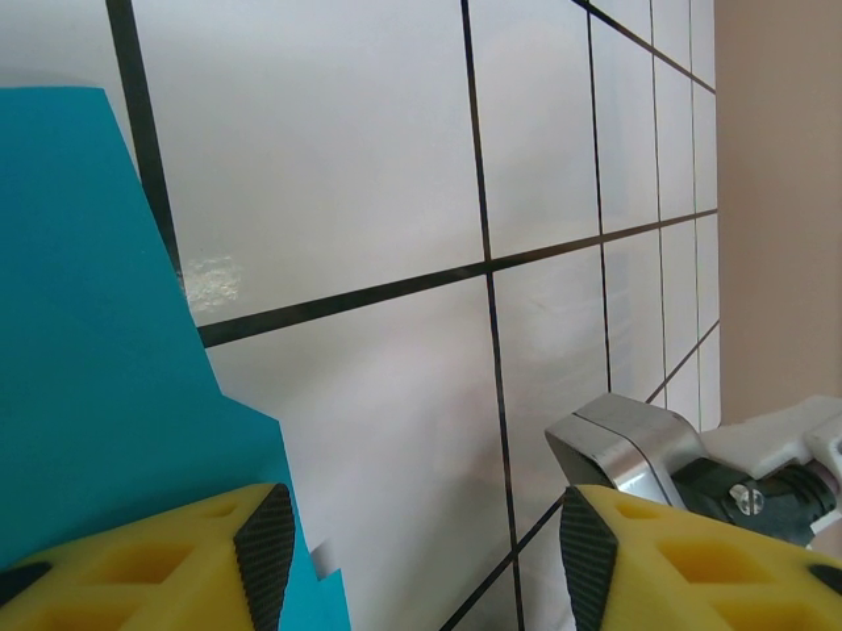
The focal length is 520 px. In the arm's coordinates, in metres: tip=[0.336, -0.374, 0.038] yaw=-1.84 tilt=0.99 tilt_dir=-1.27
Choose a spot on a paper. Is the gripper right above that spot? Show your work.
Paper: at (92, 342)
Going straight down, the gripper lands at: (316, 477)
Error right in the image ≈ -0.045 m
Error up in the image ≈ 0.030 m
Image right, in the arm's axes = (cos(yaw), sin(yaw)) = (cos(-1.84), sin(-1.84)) = (-0.266, -0.964)
Image up, in the arm's axes = (-sin(yaw), cos(yaw)) = (0.964, -0.266)
Move = error right * image right + error up * image up = -0.045 * (-0.266, -0.964) + 0.030 * (0.964, -0.266) = (0.041, 0.035) m
Target = tip + move = (0.336, -0.374) + (0.041, 0.035) = (0.377, -0.339) m
Distance to move = sqrt(0.041^2 + 0.035^2) = 0.054 m
Lined up (within 0.02 m)? 0.054 >= 0.02, so no
